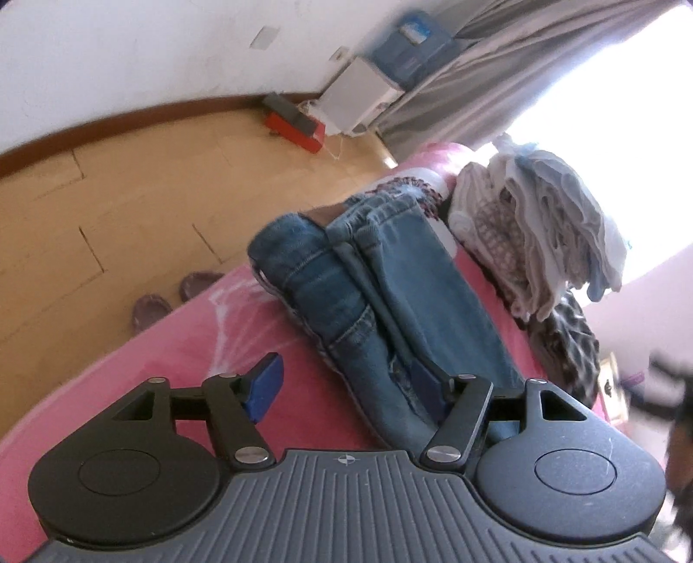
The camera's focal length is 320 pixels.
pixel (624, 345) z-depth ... 150 cm.
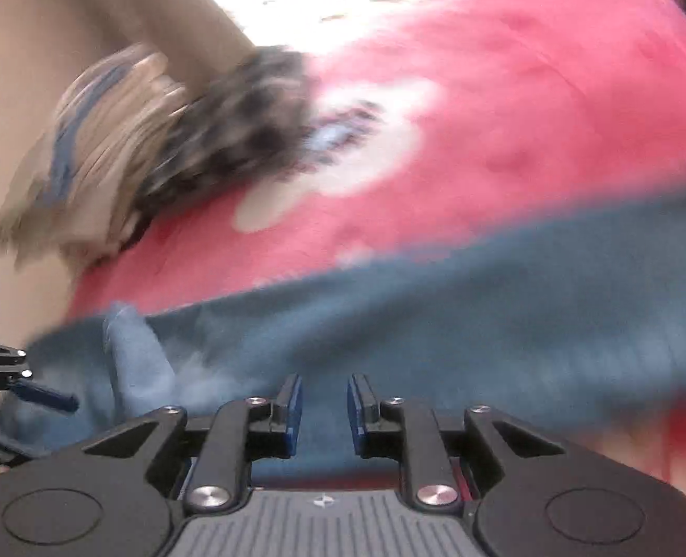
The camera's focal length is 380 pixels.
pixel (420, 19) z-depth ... 51 cm.
